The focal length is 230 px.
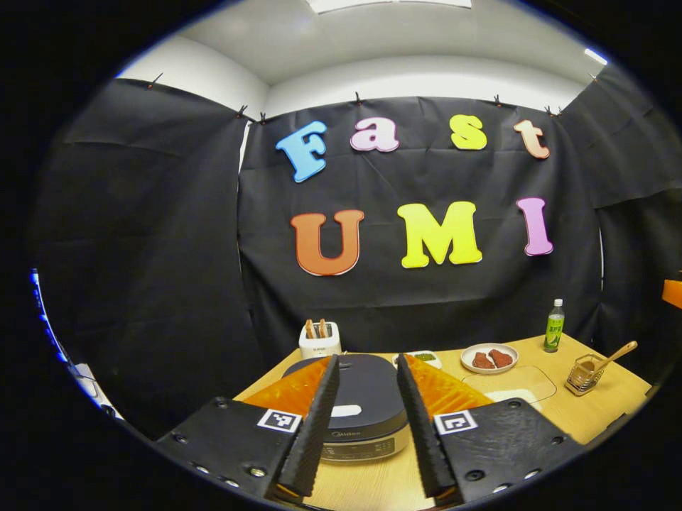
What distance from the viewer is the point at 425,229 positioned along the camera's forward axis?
32.40 inches

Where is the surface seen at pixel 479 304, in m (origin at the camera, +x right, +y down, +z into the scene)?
(0.536, 0.221, 0.747)

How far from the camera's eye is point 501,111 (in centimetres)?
71.0

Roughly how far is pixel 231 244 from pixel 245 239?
71mm

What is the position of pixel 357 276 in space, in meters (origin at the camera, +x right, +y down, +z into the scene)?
(0.063, 0.092, 0.868)

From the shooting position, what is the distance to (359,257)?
871 mm

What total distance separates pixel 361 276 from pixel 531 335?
0.796 m

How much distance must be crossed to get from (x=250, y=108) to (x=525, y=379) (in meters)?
1.823

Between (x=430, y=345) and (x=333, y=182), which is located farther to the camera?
(x=333, y=182)

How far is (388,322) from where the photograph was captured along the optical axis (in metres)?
0.838

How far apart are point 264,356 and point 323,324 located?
1.692 ft

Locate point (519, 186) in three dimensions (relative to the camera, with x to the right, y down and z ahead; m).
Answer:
(0.746, -0.352, 0.705)

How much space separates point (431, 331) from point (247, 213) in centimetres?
98.0

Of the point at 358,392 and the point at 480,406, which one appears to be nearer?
the point at 480,406

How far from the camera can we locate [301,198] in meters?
0.930

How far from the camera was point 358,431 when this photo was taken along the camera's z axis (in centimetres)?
19.4

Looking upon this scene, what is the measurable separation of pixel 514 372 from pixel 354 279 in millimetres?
676

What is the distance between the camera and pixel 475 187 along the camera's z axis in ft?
2.544

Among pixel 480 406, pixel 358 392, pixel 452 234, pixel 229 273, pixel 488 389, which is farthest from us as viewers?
pixel 229 273

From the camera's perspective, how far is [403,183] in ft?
2.773

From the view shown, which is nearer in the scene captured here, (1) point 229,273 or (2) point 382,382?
(2) point 382,382

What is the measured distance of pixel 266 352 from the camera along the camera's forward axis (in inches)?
37.88

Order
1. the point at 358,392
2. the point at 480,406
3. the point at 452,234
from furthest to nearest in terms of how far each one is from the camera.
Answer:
the point at 452,234 > the point at 358,392 > the point at 480,406
